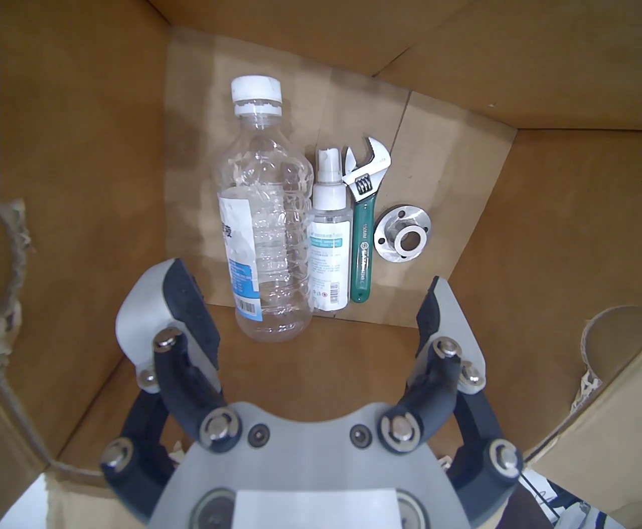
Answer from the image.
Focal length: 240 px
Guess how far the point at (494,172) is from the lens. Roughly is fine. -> Its depth is about 9 inches.
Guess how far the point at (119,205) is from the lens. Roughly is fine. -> Its depth is about 6 inches.
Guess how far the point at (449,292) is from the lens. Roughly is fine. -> Its depth is about 4 inches.
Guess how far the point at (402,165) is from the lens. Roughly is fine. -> Its depth is about 8 inches.
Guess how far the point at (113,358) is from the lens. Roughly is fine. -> Its depth is about 7 inches.
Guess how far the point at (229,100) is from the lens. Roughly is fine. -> Its depth is about 7 inches.
